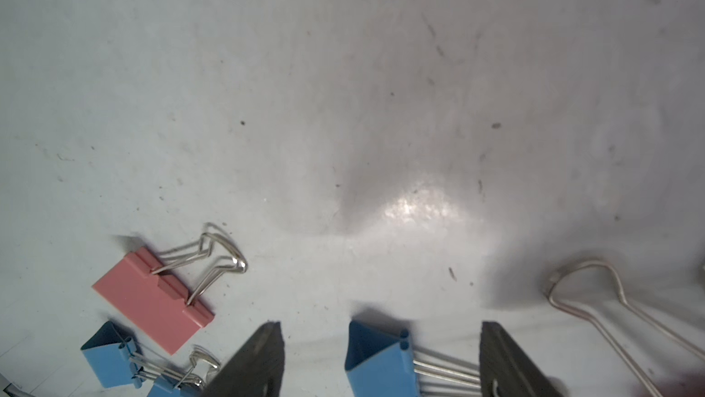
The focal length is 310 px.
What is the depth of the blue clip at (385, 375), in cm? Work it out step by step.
True size ≈ 2.5 cm
Opposite edges: (350, 383), (414, 370)
Size in pixels = sqrt((414 - 350)^2 + (383 - 370)^2) = 65 px
Distance = focal length * true size / size in pixels = 310 * 2.5 / 65 = 11.9 cm
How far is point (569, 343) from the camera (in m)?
0.095
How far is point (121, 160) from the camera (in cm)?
12.4
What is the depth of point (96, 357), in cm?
20.7
